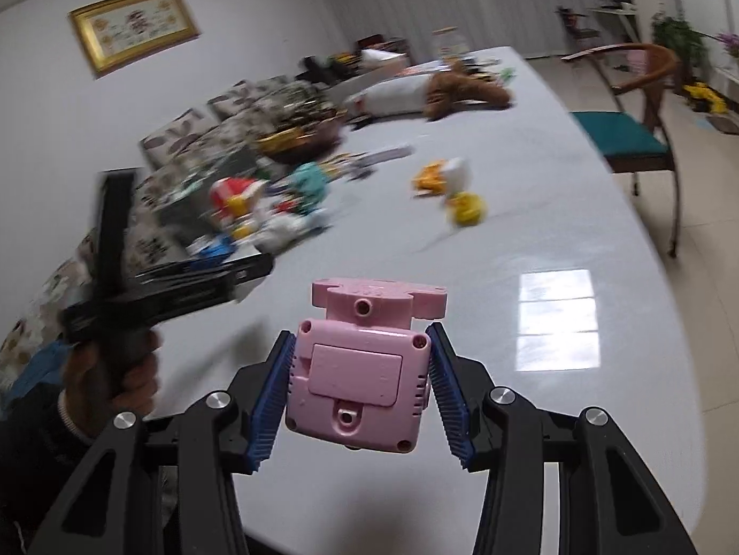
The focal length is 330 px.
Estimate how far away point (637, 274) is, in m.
0.18
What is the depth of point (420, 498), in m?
0.14
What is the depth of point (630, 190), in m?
1.24
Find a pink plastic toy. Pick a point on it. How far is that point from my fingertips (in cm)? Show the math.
Where the fingertips would meet: at (364, 346), depth: about 12.9 cm
Pink plastic toy: at (359, 388), depth: about 9.5 cm
Forward = object depth - fingertip depth = 9.5 - 12.9 = -3.4 cm
Right of the fingertips: about -0.2 cm
Down from the fingertips: about 0.4 cm
Total distance = sqrt(forward^2 + right^2 + down^2) = sqrt((-3.4)^2 + (-0.2)^2 + 0.4^2) = 3.4 cm
